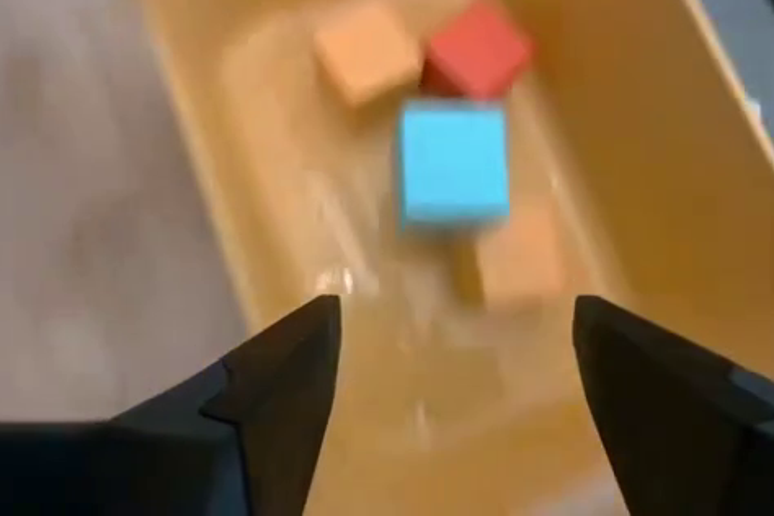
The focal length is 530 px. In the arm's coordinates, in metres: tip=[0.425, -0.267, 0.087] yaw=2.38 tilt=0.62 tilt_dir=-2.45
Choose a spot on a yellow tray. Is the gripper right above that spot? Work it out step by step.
Yellow tray: at (461, 436)
Where the gripper would land: (416, 338)
Offset right in the picture ~ 0.015 m
Offset up in the picture ~ -0.034 m
Picture right, in the arm's axes = (cos(yaw), sin(yaw)) = (cos(2.38), sin(2.38)) = (-0.724, 0.690)
Picture up, in the arm's axes = (-sin(yaw), cos(yaw)) = (-0.690, -0.724)
Move = offset right * picture right + offset up * picture up = 0.015 * (-0.724, 0.690) + (-0.034) * (-0.690, -0.724) = (0.013, 0.035) m
Goal = tip + move = (0.425, -0.267) + (0.013, 0.035) = (0.438, -0.232) m
Length of the move = sqrt(0.013**2 + 0.035**2) = 0.037 m
Lined up (within 0.02 m)? 0.037 >= 0.02, so no
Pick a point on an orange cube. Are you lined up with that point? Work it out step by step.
Orange cube: at (369, 53)
Where the gripper would land: (416, 338)
Offset right in the picture ~ -0.020 m
Offset up in the picture ~ 0.092 m
Picture right, in the arm's axes = (cos(yaw), sin(yaw)) = (cos(2.38), sin(2.38)) = (-0.724, 0.690)
Picture up, in the arm's axes = (-sin(yaw), cos(yaw)) = (-0.690, -0.724)
Move = offset right * picture right + offset up * picture up = -0.020 * (-0.724, 0.690) + 0.092 * (-0.690, -0.724) = (-0.049, -0.080) m
Goal = tip + move = (0.425, -0.267) + (-0.049, -0.080) = (0.376, -0.347) m
Length of the move = sqrt((-0.049)**2 + (-0.080)**2) = 0.094 m
Lined up (within 0.02 m)? 0.094 >= 0.02, so no
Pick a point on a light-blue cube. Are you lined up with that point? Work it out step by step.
Light-blue cube: at (454, 175)
Where the gripper would land: (416, 338)
Offset right in the picture ~ 0.004 m
Offset up in the picture ~ 0.040 m
Picture right, in the arm's axes = (cos(yaw), sin(yaw)) = (cos(2.38), sin(2.38)) = (-0.724, 0.690)
Picture up, in the arm's axes = (-sin(yaw), cos(yaw)) = (-0.690, -0.724)
Move = offset right * picture right + offset up * picture up = 0.004 * (-0.724, 0.690) + 0.040 * (-0.690, -0.724) = (-0.030, -0.026) m
Goal = tip + move = (0.425, -0.267) + (-0.030, -0.026) = (0.395, -0.293) m
Length of the move = sqrt((-0.030)**2 + (-0.026)**2) = 0.040 m
Lined up (within 0.02 m)? 0.040 >= 0.02, so no
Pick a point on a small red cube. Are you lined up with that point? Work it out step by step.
Small red cube: at (479, 49)
Where the gripper would land: (416, 338)
Offset right in the picture ~ 0.017 m
Offset up in the picture ~ 0.096 m
Picture right, in the arm's axes = (cos(yaw), sin(yaw)) = (cos(2.38), sin(2.38)) = (-0.724, 0.690)
Picture up, in the arm's axes = (-sin(yaw), cos(yaw)) = (-0.690, -0.724)
Move = offset right * picture right + offset up * picture up = 0.017 * (-0.724, 0.690) + 0.096 * (-0.690, -0.724) = (-0.079, -0.058) m
Goal = tip + move = (0.425, -0.267) + (-0.079, -0.058) = (0.346, -0.325) m
Length of the move = sqrt((-0.079)**2 + (-0.058)**2) = 0.098 m
Lined up (within 0.02 m)? 0.098 >= 0.02, so no
